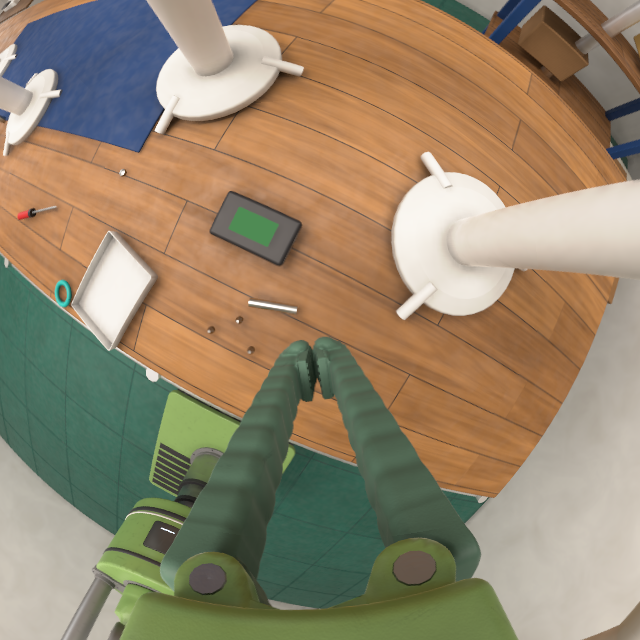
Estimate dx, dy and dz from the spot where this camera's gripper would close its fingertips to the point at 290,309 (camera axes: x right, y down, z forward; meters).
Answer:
(-0.056, -0.058, 0.337)

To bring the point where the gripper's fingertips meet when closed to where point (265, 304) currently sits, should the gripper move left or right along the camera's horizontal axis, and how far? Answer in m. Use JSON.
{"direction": "left", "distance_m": 0.107}

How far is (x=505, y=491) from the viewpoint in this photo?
1.59 metres

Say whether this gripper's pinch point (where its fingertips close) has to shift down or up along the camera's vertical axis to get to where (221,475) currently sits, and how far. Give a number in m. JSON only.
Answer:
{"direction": "down", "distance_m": 0.018}

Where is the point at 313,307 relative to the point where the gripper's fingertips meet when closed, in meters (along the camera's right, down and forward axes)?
(-0.009, -0.063, 0.357)

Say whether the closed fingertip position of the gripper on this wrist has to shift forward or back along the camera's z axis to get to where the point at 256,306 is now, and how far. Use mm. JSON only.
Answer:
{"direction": "forward", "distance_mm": 336}

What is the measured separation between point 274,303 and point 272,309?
0.043 ft

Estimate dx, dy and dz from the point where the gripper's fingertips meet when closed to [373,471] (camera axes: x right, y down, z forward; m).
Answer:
(0.022, 0.014, -0.148)

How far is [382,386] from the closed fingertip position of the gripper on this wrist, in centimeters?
43.8

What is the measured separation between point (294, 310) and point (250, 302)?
0.303 ft

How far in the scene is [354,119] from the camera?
0.51 metres

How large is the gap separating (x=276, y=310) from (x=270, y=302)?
2.1 cm

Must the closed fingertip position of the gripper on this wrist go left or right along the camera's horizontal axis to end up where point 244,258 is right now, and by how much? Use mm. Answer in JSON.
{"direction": "left", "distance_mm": 154}

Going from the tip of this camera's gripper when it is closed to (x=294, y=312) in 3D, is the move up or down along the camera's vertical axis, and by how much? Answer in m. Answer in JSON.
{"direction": "up", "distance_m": 0.052}

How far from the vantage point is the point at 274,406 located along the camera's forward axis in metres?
0.14

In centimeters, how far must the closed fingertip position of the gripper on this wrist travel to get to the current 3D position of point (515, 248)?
31.5

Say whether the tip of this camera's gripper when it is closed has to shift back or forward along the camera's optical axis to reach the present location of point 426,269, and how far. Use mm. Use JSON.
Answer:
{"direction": "forward", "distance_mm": 296}

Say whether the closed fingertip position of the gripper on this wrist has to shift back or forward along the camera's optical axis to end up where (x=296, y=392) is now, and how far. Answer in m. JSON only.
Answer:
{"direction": "back", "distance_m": 0.047}

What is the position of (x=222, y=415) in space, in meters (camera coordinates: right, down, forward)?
(-0.352, 0.345, 0.933)

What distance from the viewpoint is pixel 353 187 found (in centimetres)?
54.1
